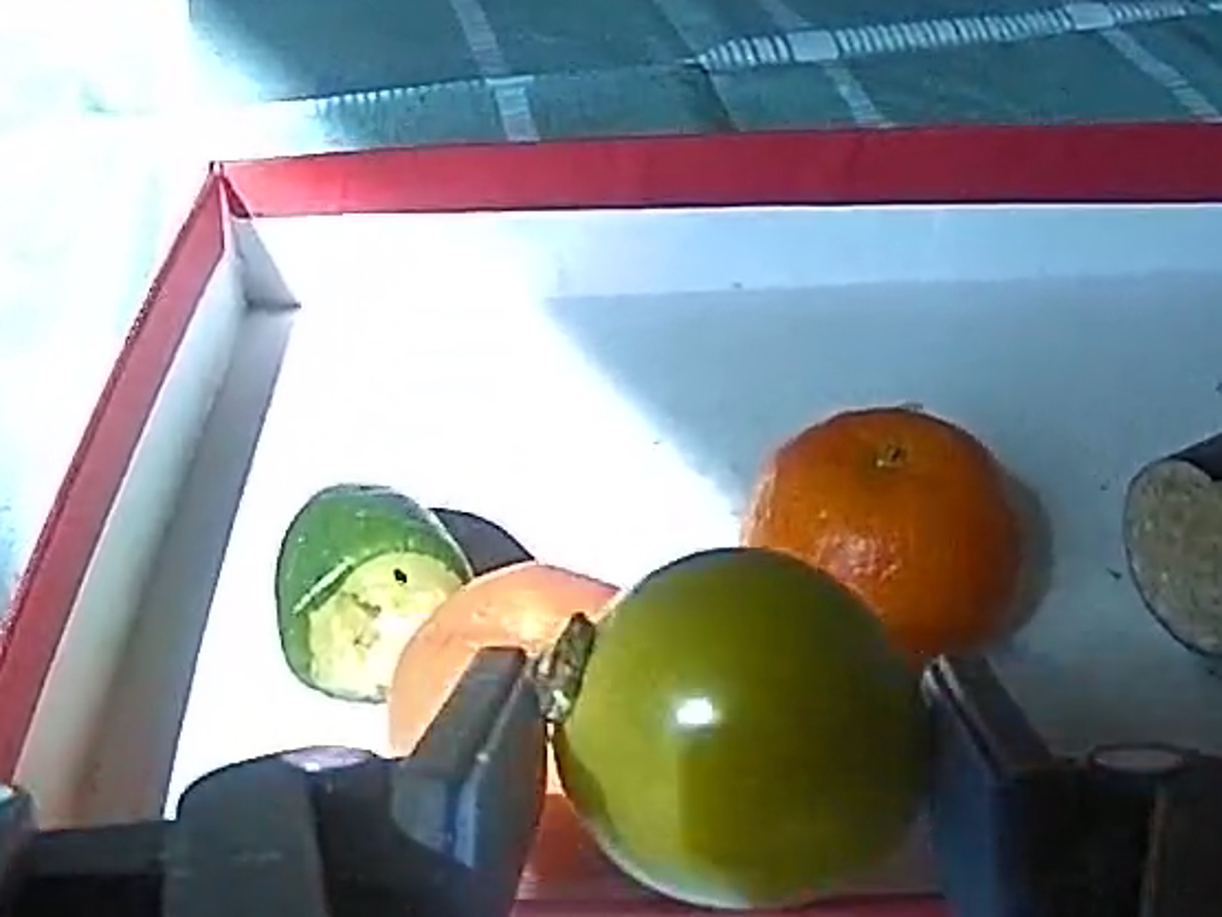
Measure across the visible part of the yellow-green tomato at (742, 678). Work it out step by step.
True size ≈ 3.2 cm
Edges: (742, 548), (742, 907)
Apparent size = 907 − 548 = 359 px
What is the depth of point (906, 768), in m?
0.137
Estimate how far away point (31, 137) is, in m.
0.420
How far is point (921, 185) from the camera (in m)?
0.345
